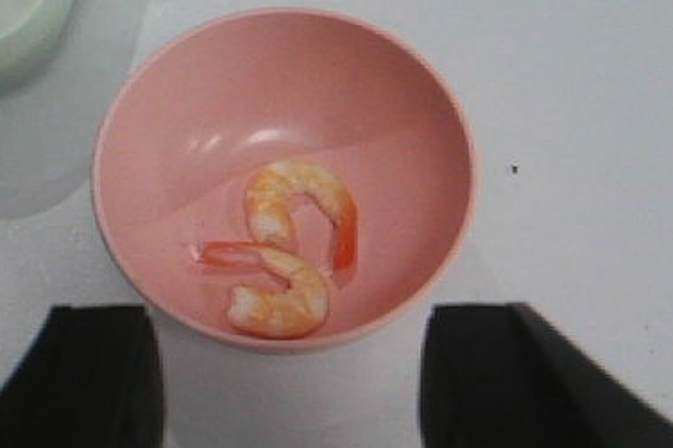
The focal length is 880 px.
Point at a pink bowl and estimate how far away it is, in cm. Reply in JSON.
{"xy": [269, 83], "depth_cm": 35.5}
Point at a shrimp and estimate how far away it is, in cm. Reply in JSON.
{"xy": [265, 314], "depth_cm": 31.5}
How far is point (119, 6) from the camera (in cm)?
42.0
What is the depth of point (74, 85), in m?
0.40
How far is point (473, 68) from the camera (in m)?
0.40
